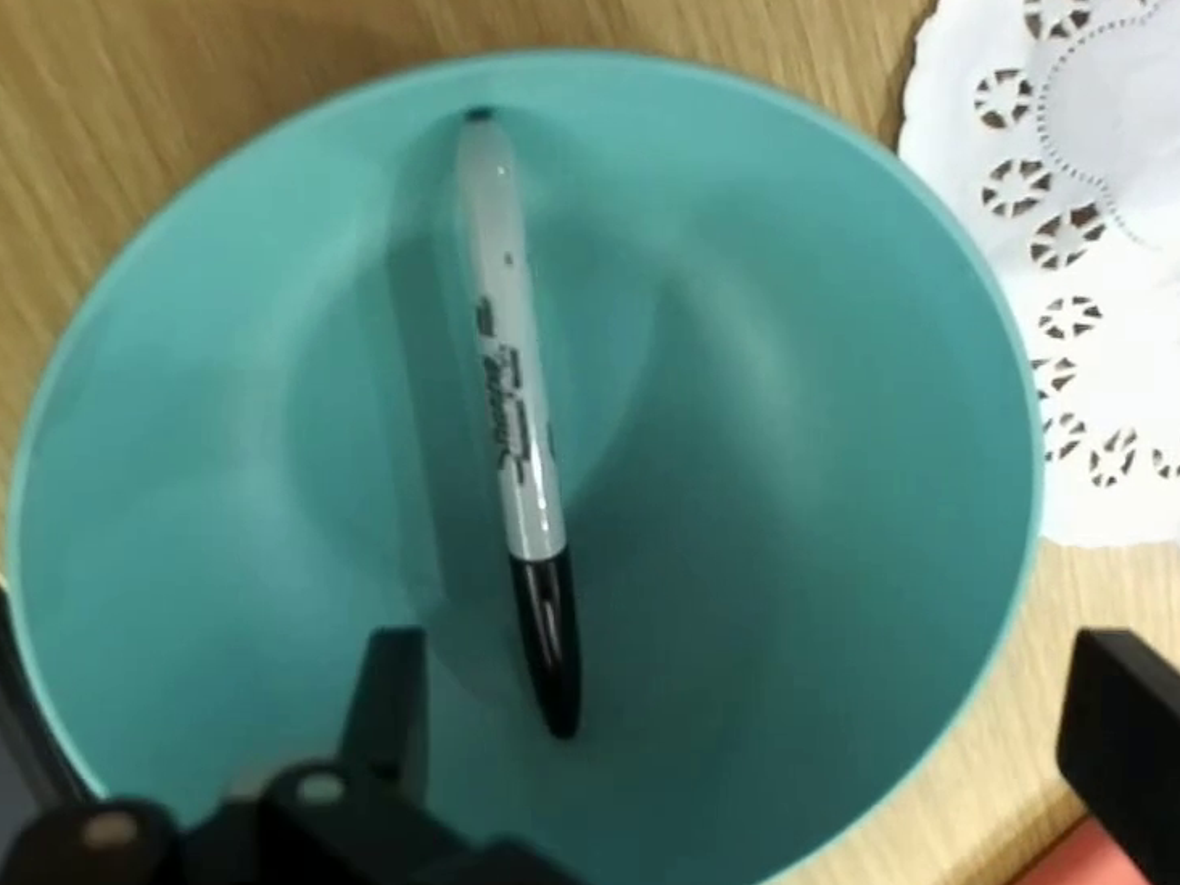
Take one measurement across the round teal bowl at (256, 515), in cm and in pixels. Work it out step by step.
True size ≈ 15.9 cm
Opposite edges: (52, 361), (1026, 570)
Size in pixels = √((1026 − 52)² + (570 − 361)²) = 996 px
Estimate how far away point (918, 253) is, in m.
0.179
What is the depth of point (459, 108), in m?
0.172
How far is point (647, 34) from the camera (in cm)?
21.6
